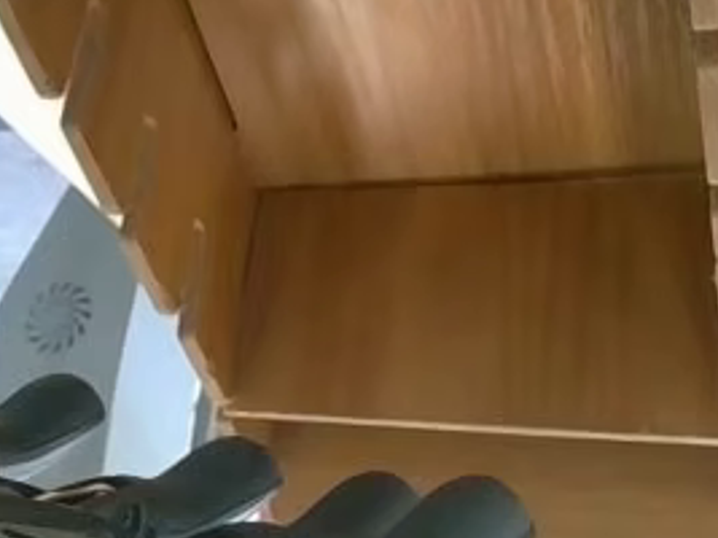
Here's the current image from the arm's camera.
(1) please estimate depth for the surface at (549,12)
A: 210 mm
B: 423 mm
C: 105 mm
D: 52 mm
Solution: A
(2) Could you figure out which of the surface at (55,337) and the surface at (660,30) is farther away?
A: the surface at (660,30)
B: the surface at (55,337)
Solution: B
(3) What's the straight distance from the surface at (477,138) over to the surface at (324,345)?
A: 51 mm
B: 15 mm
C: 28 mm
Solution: A
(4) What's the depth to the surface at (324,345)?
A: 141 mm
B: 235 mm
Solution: B
